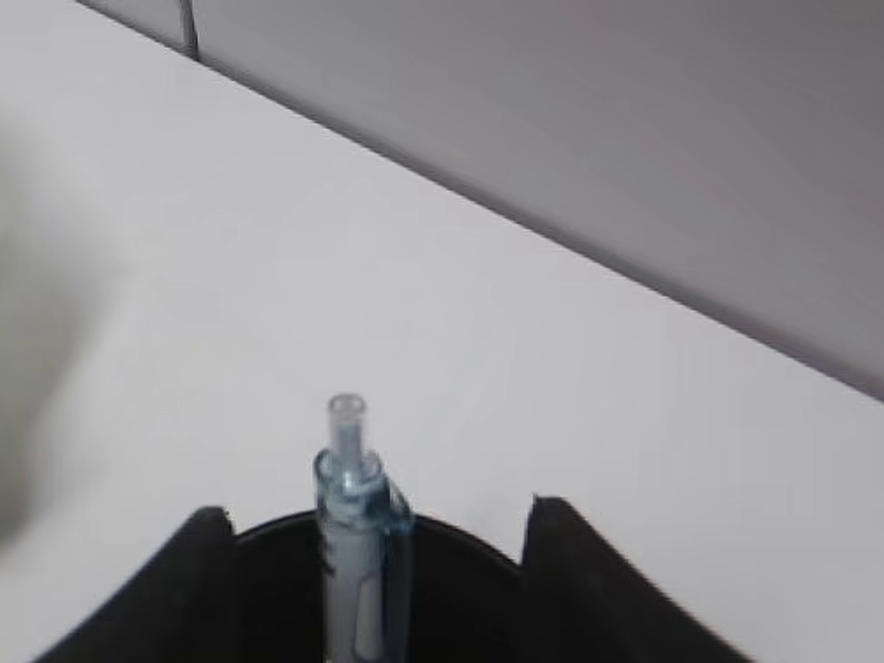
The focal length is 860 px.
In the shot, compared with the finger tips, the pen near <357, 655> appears lower.
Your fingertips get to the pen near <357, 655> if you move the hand 0.5 centimeters left, 2.4 centimeters down and 1.1 centimeters forward.
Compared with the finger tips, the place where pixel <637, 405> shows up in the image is higher.
